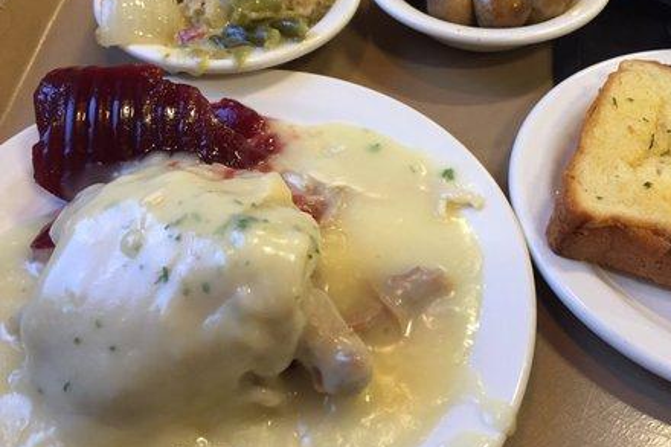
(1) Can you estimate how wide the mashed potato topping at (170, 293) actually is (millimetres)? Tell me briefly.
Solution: That'd be about 105 mm.
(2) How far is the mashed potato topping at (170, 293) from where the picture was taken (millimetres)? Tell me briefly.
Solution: The mashed potato topping at (170, 293) sits about 367 mm away.
